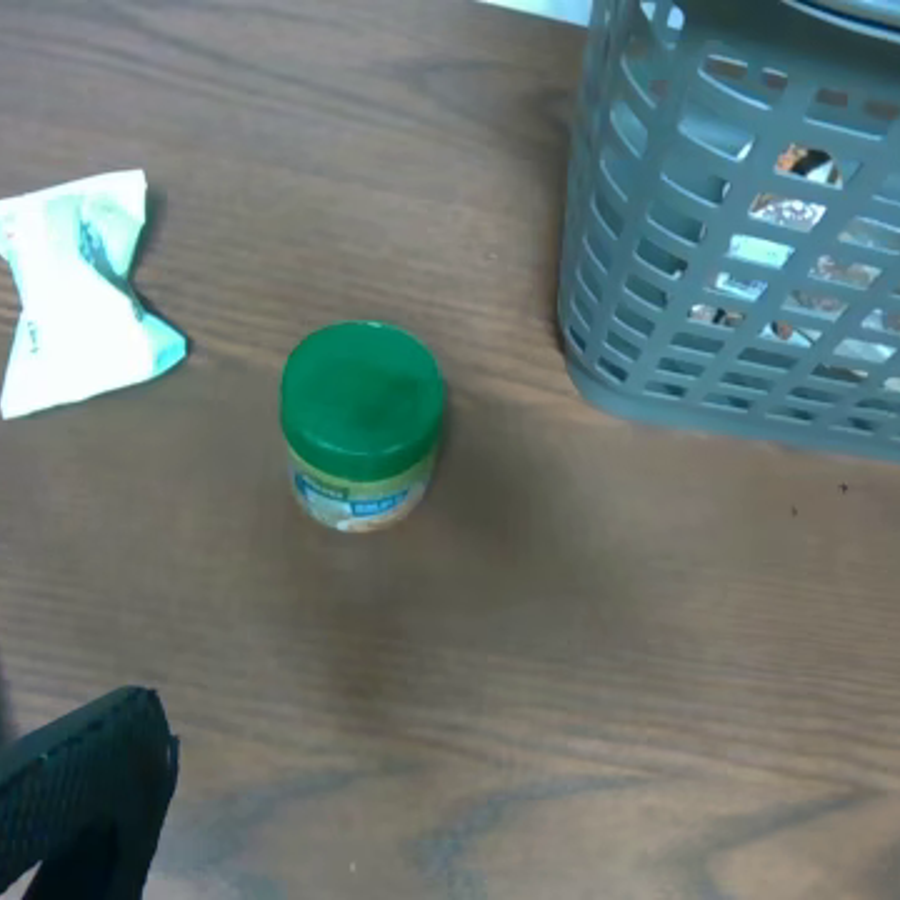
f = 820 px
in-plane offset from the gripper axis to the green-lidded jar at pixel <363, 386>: left by 0.085 m, then down by 0.050 m
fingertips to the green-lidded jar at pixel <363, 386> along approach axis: 0.238 m
